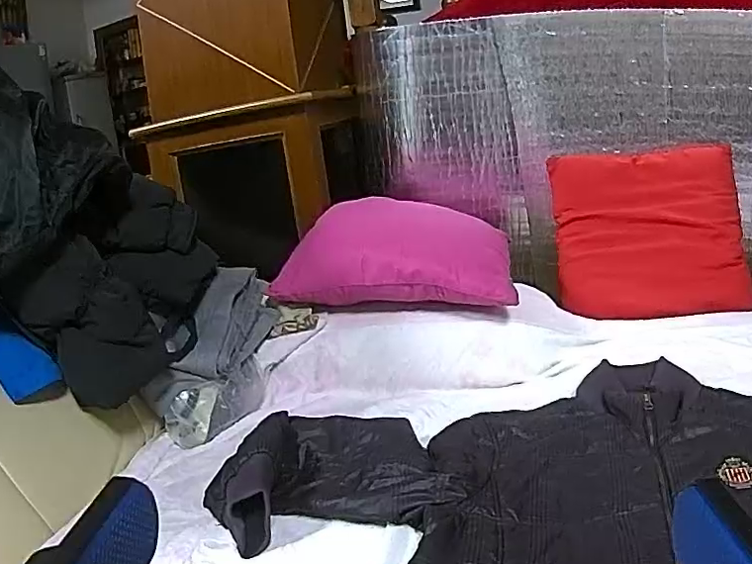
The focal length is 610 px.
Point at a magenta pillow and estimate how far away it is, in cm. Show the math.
Position in the image: (366, 249)
Endpoints: (295, 251), (508, 251)
Size in the image = 508 - 295 = 213 px
Physical size ~ 36.6 cm
Distance = focal length * physical size / size in the image = 610 * 36.6 / 213 = 104.8 cm
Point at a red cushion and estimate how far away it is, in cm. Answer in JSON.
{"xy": [647, 228], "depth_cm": 113.0}
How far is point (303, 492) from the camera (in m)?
0.662
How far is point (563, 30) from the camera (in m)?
1.156
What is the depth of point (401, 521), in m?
0.597
